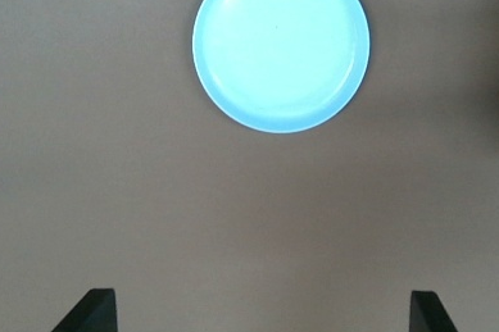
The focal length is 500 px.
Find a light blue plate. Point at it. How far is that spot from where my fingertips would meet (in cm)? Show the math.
Where the fingertips would meet: at (262, 319), depth ≈ 16.4 cm
Light blue plate: at (280, 32), depth ≈ 53.1 cm
Forward = object depth − fingertip depth = 53.1 − 16.4 = 36.7 cm
Right of the fingertips ≈ -0.4 cm
Down from the fingertips ≈ -16.7 cm
Distance = √(forward² + right² + down²) = √(36.7² + (-0.4)² + (-16.7)²) = 40.3 cm
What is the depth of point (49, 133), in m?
0.560
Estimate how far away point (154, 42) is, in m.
0.536
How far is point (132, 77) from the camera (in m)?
0.545
